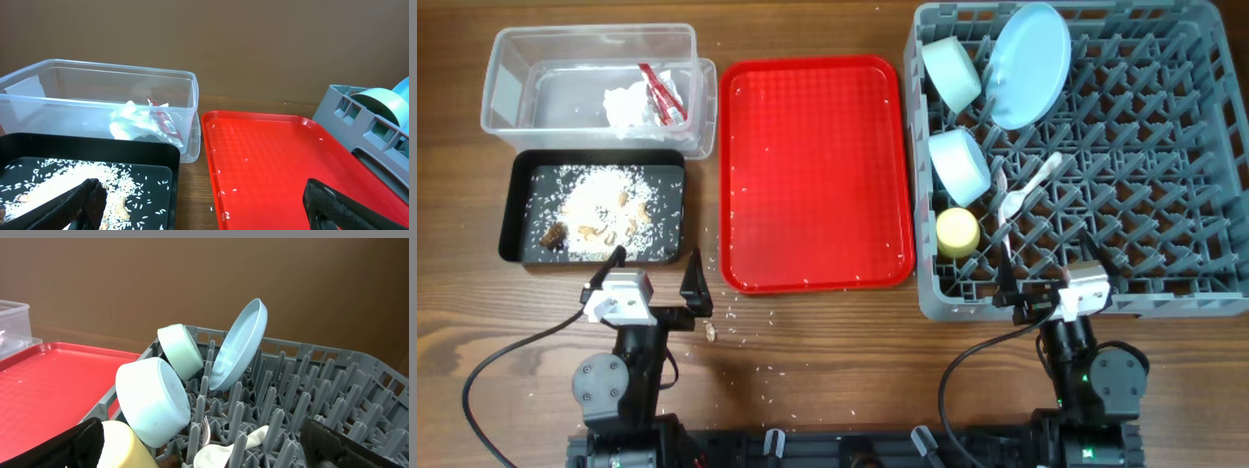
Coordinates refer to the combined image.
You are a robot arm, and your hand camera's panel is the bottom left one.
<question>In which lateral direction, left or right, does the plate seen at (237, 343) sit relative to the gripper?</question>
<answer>Right</answer>
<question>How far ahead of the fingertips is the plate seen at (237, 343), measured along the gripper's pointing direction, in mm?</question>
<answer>320 mm</answer>
